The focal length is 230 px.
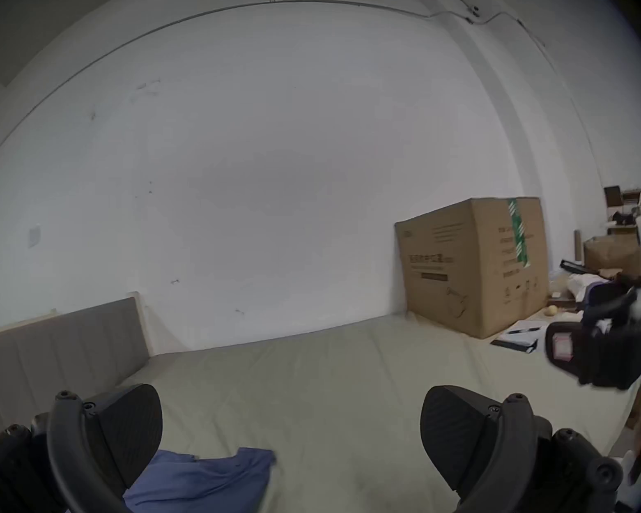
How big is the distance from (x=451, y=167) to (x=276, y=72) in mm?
1294

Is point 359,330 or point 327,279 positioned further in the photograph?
point 327,279

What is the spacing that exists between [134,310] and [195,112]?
1.223 m

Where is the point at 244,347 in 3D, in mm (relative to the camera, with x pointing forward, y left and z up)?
(1041, 365, -444)

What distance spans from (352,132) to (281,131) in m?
0.411

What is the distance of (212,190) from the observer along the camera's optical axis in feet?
3.725

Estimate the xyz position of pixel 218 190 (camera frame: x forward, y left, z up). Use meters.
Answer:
(1.141, 0.536, 0.365)

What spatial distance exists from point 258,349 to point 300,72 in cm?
167.7

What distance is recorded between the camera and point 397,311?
1.281 metres

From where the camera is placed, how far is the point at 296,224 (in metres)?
1.206

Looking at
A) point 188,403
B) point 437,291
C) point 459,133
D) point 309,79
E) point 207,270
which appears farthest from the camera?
point 459,133

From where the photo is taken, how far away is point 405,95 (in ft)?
4.366

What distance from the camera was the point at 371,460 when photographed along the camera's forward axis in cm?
30.6

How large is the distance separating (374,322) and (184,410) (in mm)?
926

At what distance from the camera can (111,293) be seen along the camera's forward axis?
1001mm

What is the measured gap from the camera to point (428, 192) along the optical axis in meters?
1.330

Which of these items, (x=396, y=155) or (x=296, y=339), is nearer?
(x=296, y=339)

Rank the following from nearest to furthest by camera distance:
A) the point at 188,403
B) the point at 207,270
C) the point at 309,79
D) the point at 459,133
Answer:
the point at 188,403, the point at 207,270, the point at 309,79, the point at 459,133

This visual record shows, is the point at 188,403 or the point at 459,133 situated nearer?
the point at 188,403

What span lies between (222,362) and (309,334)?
0.450 m

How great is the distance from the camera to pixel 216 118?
3.757 feet

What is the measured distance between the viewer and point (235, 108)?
1.165 metres

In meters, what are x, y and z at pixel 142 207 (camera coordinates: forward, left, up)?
(1.059, 1.004, 0.305)
